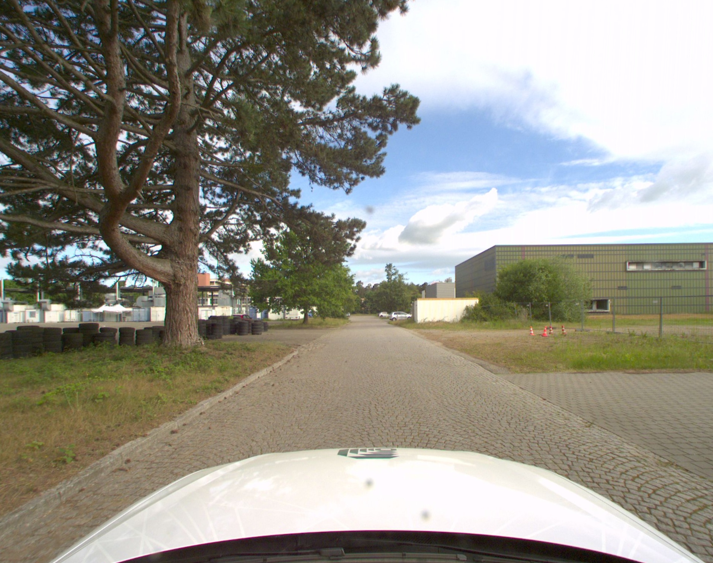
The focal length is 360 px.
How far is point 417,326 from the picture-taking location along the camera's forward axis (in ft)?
108

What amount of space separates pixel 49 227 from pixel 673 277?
213 ft

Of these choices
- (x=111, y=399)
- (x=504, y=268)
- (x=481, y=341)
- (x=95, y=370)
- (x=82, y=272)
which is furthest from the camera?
(x=504, y=268)

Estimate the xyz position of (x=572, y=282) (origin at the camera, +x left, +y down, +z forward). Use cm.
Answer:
(-2081, 10, 3443)

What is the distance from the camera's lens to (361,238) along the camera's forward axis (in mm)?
16209

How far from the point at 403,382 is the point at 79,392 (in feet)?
18.8

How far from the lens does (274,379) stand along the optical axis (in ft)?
27.3

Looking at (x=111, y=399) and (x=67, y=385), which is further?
(x=67, y=385)

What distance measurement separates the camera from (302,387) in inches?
288

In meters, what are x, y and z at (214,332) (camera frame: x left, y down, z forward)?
(8.39, 3.00, 21.21)

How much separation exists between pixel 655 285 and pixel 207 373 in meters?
60.4

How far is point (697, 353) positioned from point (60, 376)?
16.7 meters

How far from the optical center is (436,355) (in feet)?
39.5

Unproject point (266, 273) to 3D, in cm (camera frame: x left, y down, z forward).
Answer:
(900, -76, 3655)

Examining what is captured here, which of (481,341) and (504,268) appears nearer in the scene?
(481,341)

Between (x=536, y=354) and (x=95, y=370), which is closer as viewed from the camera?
(x=95, y=370)

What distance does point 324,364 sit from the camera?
34.6ft

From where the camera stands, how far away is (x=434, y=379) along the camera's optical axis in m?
7.83

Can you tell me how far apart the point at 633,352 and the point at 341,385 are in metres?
9.50

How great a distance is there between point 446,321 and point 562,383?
2842 centimetres

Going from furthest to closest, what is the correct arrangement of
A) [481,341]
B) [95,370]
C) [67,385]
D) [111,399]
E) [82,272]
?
[481,341], [82,272], [95,370], [67,385], [111,399]

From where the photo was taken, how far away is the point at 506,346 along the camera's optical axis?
49.0ft

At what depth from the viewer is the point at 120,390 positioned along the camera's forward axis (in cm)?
585
